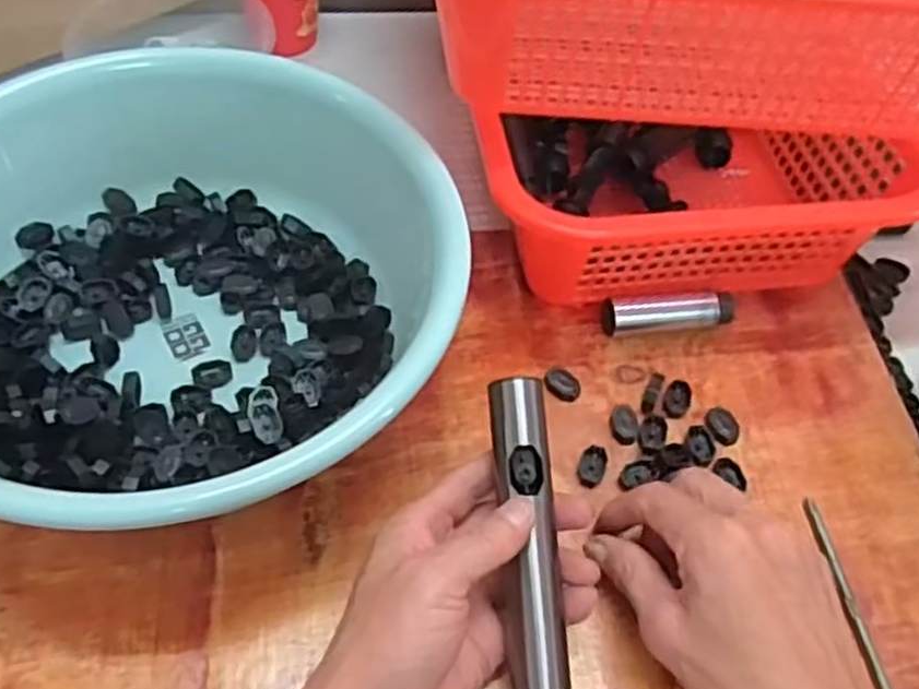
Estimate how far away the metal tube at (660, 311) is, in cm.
51.0
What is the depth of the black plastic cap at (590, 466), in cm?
46.0
